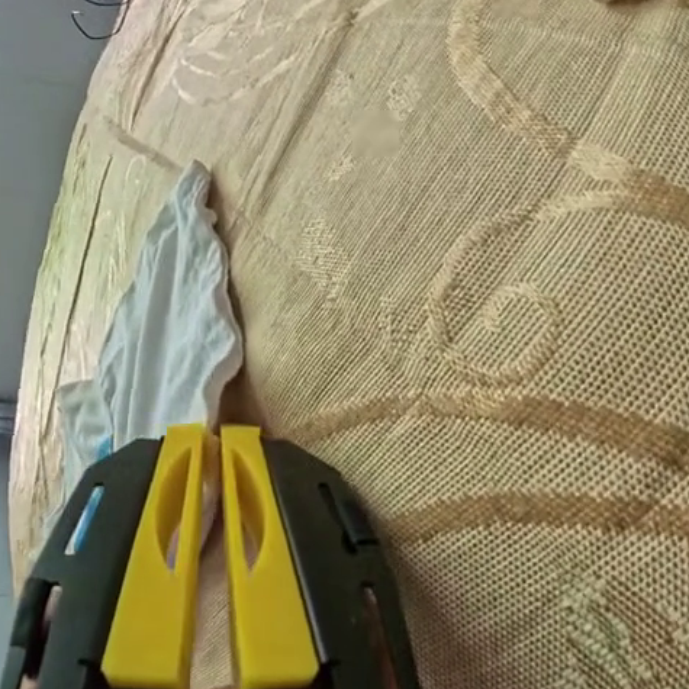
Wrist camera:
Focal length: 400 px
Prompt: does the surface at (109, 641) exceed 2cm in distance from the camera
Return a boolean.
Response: True

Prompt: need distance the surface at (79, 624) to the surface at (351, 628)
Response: 4.8cm.

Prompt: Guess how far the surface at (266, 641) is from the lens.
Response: 5.3cm.

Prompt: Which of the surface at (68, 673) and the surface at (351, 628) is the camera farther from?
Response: The surface at (351, 628).

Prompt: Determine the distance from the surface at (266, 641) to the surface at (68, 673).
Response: 3.4cm.

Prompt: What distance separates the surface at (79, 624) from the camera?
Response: 4.5cm.

